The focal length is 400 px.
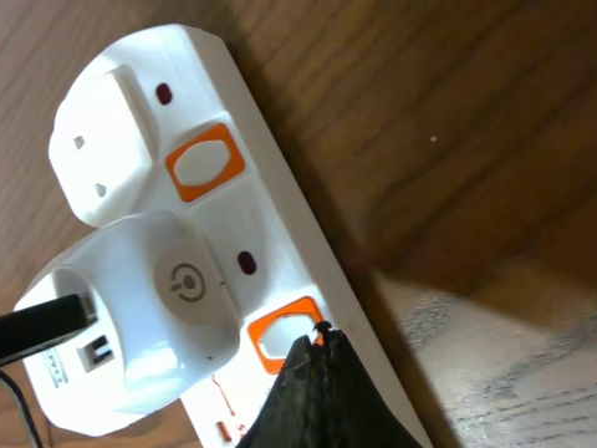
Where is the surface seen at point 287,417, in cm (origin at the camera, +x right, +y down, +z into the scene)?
(-0.2, 2.9, 6.1)

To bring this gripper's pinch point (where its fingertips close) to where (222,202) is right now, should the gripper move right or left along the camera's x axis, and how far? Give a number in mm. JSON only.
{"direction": "left", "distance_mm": 24}

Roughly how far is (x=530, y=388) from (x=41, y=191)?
0.759 feet

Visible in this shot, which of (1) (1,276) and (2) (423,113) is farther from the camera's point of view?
(1) (1,276)

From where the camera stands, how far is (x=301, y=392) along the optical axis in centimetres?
6.8

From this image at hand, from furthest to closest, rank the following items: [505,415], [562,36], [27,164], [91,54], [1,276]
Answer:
[1,276] > [27,164] > [91,54] > [505,415] > [562,36]

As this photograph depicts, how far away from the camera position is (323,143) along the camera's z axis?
0.410ft

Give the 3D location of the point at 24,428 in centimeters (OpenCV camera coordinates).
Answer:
(-18.3, 13.6, 27.1)

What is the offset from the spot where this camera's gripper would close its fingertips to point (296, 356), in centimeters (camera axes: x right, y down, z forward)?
(-0.2, -0.8, -1.3)

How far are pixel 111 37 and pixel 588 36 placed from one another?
16.5cm

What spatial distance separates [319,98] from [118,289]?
0.078 meters

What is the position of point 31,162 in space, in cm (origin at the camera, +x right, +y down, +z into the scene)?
(-14.0, -3.2, 21.2)

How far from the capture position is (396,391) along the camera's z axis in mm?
119

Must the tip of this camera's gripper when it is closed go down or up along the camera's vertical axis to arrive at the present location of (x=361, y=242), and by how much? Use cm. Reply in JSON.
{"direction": "up", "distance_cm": 2.9}

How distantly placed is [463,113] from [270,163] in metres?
0.056

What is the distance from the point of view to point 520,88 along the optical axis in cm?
9.6

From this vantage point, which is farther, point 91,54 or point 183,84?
point 91,54

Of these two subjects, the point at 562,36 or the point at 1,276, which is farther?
the point at 1,276

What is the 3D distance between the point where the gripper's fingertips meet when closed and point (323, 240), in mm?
44

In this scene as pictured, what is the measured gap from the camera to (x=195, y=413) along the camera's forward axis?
0.444ft

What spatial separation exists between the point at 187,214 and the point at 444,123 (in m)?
0.078

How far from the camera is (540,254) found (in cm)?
10.0

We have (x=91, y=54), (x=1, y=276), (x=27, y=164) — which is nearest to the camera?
(x=91, y=54)

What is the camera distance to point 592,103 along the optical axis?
0.089 m

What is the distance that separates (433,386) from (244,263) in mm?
67

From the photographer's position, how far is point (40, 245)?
222 mm

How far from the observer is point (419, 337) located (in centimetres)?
11.9
